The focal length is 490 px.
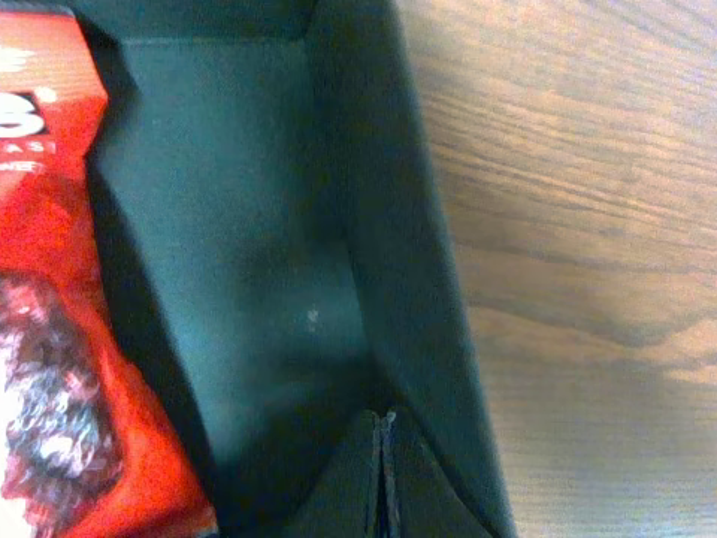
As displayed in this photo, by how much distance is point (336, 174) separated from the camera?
0.613 feet

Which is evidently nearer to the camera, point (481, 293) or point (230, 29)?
point (230, 29)

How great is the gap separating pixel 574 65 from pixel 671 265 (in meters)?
0.12

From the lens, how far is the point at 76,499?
127 mm

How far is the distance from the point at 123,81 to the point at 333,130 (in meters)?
0.07

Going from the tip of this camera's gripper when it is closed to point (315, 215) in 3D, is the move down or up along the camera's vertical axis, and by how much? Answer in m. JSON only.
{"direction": "up", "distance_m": 0.055}

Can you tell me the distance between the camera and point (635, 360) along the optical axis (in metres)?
0.24

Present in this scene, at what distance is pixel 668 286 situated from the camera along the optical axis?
0.825 feet

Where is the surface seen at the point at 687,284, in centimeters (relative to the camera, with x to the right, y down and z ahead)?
(18.1, 0.9, 25.6)

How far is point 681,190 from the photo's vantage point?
10.38 inches

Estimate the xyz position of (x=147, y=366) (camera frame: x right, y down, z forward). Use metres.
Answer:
(-0.070, 0.032, 0.163)

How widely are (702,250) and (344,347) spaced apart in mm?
218

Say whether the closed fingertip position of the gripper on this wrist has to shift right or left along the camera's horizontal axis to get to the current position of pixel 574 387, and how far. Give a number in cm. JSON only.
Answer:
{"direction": "right", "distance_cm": 9.8}

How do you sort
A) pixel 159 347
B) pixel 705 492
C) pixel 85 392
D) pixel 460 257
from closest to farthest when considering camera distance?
1. pixel 85 392
2. pixel 159 347
3. pixel 460 257
4. pixel 705 492

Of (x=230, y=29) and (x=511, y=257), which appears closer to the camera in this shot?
(x=230, y=29)

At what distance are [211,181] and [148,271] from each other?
3.8 cm

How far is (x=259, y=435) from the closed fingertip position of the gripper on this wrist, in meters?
0.09

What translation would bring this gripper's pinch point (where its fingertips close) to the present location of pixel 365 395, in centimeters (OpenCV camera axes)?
(-0.1, 1.3, 8.9)

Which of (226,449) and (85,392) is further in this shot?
(226,449)

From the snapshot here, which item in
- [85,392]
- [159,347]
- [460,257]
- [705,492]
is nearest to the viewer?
[85,392]

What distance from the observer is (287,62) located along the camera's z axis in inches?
7.47

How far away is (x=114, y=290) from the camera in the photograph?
161 millimetres

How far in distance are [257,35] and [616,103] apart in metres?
0.19

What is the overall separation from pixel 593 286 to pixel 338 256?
13.4 centimetres

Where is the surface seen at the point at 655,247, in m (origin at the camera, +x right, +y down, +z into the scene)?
(0.159, -0.012, 0.252)

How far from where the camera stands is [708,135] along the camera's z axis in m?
0.28

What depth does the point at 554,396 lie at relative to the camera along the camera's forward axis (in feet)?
0.72
